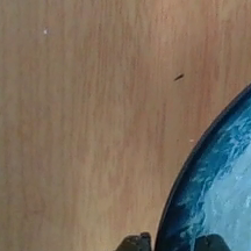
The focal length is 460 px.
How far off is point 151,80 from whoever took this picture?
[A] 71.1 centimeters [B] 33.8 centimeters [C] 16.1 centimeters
[C] 16.1 centimeters

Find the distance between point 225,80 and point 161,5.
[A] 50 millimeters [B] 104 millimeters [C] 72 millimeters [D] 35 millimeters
[D] 35 millimeters

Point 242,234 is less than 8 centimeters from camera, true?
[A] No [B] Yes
[A] No

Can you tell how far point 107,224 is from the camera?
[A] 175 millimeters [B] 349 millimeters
[A] 175 millimeters

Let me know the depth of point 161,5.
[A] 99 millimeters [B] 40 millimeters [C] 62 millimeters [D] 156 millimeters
[D] 156 millimeters

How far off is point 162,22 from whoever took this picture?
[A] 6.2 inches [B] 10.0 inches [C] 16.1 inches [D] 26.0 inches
[A] 6.2 inches

